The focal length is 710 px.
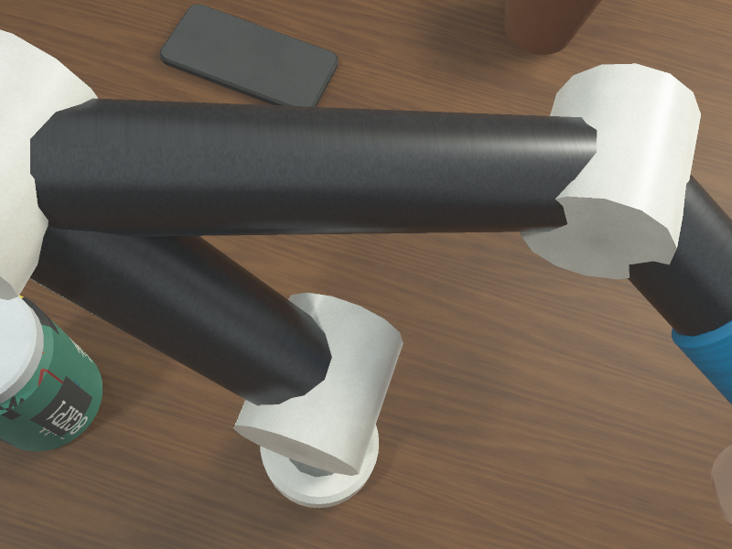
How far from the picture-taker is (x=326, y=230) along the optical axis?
249 millimetres

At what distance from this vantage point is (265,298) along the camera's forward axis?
28.0 cm

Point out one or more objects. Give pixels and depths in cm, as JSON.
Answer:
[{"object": "phone", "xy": [249, 58], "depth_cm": 61.1}]

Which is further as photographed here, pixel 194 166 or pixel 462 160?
pixel 462 160

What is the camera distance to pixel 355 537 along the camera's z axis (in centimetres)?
47.0

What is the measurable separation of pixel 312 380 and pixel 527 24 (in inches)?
17.34

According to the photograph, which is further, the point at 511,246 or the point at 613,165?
the point at 511,246

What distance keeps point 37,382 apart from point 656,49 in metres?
0.587

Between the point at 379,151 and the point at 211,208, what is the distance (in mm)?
58

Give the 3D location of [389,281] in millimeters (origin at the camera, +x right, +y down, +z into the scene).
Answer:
(18, 5, 545)

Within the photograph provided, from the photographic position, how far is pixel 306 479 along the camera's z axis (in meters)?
0.449

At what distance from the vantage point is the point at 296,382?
290 mm

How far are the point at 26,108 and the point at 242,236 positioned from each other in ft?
1.135

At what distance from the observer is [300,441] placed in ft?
0.939

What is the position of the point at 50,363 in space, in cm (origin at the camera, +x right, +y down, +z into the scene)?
(-17.7, 5.0, 39.7)

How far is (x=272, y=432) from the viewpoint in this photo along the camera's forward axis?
0.288 meters

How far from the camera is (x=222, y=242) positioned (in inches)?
21.62

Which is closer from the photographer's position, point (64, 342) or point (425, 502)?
point (64, 342)
